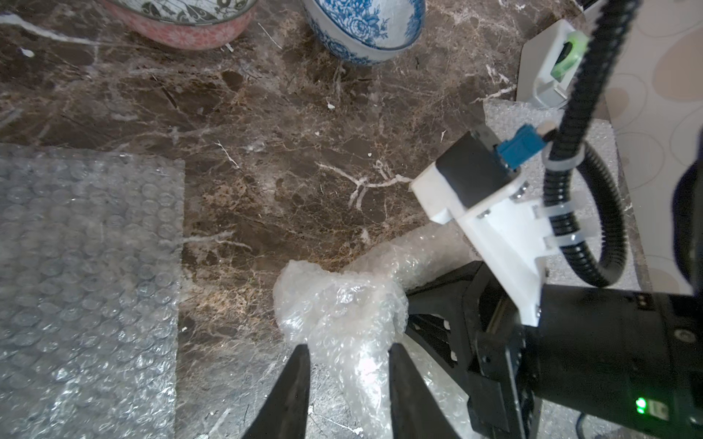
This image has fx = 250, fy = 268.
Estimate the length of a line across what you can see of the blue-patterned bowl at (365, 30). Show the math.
Actual size ≈ 9.3 cm
Edge pixels: (314, 32), (420, 32)
Size in the image = 420 - 314 = 106 px
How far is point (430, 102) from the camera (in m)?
0.285
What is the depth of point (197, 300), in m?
0.175
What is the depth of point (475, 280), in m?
0.151
